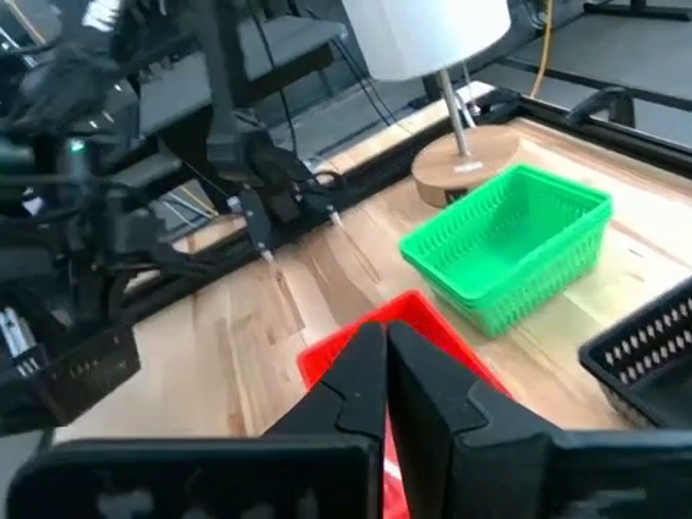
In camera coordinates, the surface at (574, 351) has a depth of 37 cm.
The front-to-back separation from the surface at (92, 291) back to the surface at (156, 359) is 15 cm.
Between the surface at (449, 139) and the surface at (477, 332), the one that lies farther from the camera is the surface at (449, 139).
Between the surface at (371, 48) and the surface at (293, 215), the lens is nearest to the surface at (371, 48).
